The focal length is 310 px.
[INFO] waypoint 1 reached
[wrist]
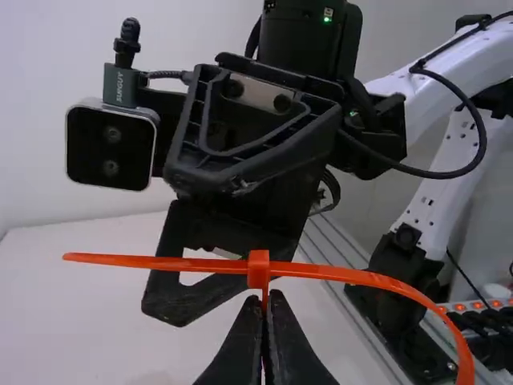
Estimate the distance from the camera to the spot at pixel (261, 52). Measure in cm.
Approx. 21.5 cm

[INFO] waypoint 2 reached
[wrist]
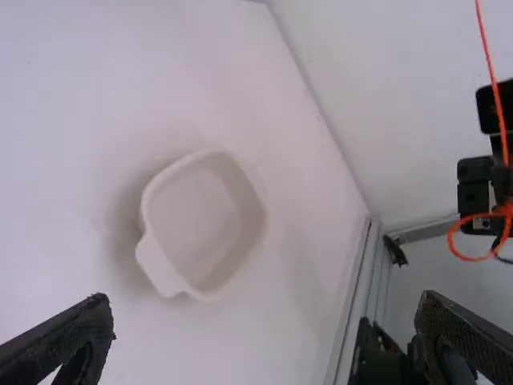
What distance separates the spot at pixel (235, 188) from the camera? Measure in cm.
Approx. 44.2 cm

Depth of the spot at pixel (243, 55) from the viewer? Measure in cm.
Approx. 64.1 cm

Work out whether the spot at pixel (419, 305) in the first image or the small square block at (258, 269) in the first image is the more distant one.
The spot at pixel (419, 305) in the first image

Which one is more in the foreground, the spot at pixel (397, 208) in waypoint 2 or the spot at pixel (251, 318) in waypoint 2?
The spot at pixel (251, 318) in waypoint 2

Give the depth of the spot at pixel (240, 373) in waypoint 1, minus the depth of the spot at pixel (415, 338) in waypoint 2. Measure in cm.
-42.1 cm

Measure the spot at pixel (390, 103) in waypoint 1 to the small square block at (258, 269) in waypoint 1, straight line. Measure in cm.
Approx. 22.1 cm

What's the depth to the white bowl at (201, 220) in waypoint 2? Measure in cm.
Approx. 38.9 cm

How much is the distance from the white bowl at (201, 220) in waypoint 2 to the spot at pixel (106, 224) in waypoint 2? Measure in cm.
Approx. 11.9 cm

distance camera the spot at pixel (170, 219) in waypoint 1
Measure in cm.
Approx. 14.9 cm

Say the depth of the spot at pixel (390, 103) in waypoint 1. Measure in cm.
Approx. 25.8 cm

